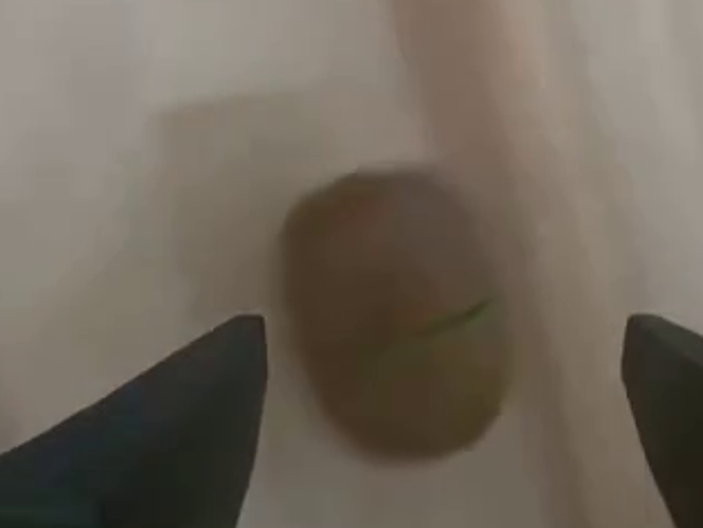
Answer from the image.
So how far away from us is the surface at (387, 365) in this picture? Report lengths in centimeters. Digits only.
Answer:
18.0
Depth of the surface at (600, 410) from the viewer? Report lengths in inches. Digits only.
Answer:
8.2
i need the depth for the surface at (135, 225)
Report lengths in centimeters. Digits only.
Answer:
18.1
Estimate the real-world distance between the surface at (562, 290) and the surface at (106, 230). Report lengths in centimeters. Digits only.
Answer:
12.2
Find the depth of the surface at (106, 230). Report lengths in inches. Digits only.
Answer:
7.1
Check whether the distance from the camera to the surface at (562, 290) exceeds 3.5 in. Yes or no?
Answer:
Yes
